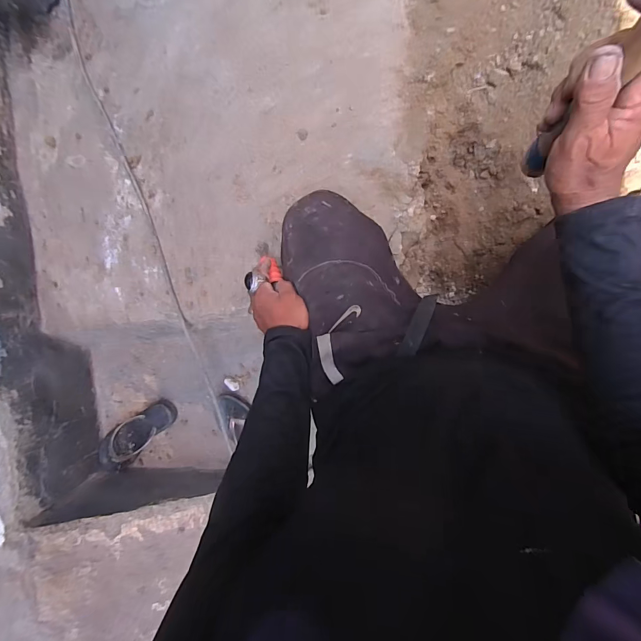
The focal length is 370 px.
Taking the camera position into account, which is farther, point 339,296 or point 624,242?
point 339,296

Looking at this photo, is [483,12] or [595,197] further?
[483,12]

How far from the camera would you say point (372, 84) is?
65.7 cm

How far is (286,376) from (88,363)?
0.640 metres

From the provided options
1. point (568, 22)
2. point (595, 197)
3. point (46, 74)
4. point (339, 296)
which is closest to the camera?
point (595, 197)

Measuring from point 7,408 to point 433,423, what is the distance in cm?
77.5

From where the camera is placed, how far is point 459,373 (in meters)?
0.416

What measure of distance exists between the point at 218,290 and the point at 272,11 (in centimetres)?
51.7

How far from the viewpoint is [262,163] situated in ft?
2.319

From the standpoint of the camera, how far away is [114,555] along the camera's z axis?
74.0 centimetres

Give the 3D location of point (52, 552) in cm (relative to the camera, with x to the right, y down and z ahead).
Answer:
(-51.1, 44.1, 70.7)

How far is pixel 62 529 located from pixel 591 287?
3.067 feet

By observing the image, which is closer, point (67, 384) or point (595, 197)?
point (595, 197)

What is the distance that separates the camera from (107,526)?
735 mm

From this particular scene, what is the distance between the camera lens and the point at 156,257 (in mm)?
738

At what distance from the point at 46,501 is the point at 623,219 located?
103.6 cm

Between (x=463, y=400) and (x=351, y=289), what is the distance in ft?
0.703

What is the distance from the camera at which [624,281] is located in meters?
0.313

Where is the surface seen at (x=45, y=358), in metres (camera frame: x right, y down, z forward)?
(-0.571, 0.080, 0.771)

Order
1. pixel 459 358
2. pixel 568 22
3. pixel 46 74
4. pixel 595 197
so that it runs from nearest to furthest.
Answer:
pixel 595 197 → pixel 459 358 → pixel 568 22 → pixel 46 74

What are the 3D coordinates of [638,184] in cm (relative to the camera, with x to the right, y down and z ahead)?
(52.5, -22.4, 61.0)

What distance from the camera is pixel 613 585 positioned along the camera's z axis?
177 millimetres

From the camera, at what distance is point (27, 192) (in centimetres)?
73.4
